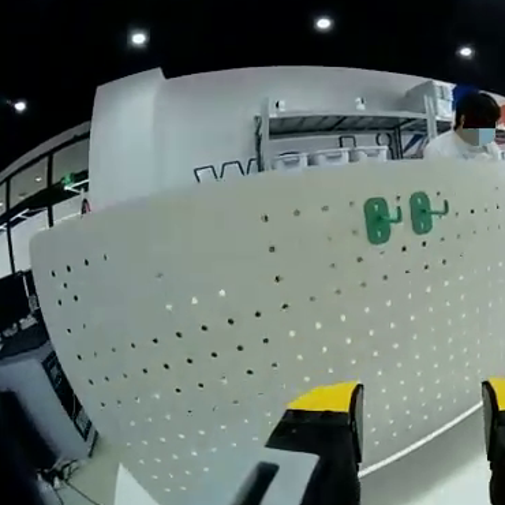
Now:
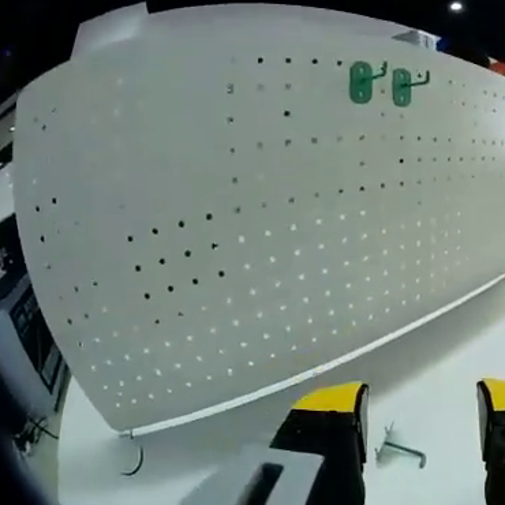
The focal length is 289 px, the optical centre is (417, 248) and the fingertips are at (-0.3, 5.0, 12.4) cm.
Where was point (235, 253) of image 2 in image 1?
[261, 353]
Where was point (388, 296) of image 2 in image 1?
[423, 393]
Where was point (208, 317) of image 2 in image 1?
[239, 409]
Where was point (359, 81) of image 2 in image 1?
[376, 219]
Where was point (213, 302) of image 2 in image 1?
[244, 396]
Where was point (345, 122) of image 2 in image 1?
[366, 265]
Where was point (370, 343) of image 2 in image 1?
[411, 442]
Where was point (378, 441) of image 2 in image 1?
out of view
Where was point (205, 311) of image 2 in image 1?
[236, 404]
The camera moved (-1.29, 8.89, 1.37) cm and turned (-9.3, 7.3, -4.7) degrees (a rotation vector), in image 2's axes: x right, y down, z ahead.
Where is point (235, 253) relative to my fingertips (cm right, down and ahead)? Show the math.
In image 1: (261, 353)
Lens distortion: too large to triangulate
Depth by eye ~ 21.6 cm
Right of the camera ~ -15.9 cm
Down from the camera ~ 0.4 cm
Offset = (right, down, depth) - fingertips = (-15.9, 0.4, 21.6) - (-0.3, 5.0, 12.4) = (-15.6, -4.6, 9.2) cm
Between the fingers? no
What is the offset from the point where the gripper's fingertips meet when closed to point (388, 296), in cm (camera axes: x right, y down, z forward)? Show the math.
In image 1: (423, 393)
Lens distortion: too large to triangulate
Depth by eye ~ 35.3 cm
Right of the camera = (x - centre x) * depth / focal length = (388 - 417) * 35.3 / 289 = -3.5 cm
Down from the camera = (y - centre y) * depth / focal length = (296 - 248) * 35.3 / 289 = 5.9 cm
Offset = (right, down, depth) - fingertips = (-3.5, 5.9, 35.3) - (-0.3, 5.0, 12.4) = (-3.2, 0.9, 22.9) cm
Between the fingers? no
